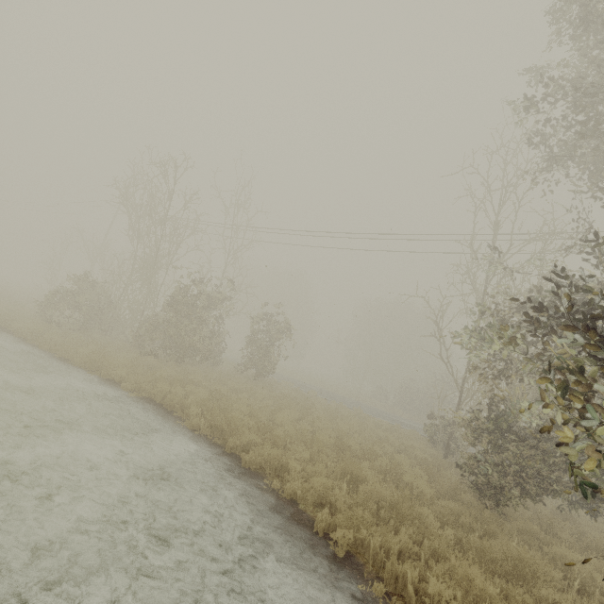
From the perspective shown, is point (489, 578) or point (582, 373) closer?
point (582, 373)

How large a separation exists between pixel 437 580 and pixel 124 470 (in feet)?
19.3

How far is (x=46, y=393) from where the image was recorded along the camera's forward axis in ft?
28.5

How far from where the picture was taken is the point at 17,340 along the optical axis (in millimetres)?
12953

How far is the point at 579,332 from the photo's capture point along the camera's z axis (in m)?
4.87

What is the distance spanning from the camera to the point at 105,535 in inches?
169

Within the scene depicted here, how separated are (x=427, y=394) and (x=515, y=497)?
88.3 ft

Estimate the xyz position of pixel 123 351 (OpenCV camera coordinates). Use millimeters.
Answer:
(-9151, 2535, 15453)

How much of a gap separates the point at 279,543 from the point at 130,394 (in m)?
7.55

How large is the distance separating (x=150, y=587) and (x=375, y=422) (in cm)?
1530

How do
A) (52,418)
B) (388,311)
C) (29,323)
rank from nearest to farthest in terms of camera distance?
(52,418) < (29,323) < (388,311)

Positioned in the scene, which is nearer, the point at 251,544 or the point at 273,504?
the point at 251,544

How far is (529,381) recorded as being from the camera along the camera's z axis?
8617 mm

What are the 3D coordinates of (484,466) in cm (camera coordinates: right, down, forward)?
(536, 483, 886)

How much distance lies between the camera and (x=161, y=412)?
9.42 metres

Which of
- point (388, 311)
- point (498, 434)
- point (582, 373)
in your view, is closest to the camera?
point (582, 373)

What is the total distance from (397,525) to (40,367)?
12121 mm

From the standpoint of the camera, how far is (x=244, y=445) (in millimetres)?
8500

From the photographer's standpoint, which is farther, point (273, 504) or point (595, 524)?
point (595, 524)

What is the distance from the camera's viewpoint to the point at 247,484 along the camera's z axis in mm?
6598
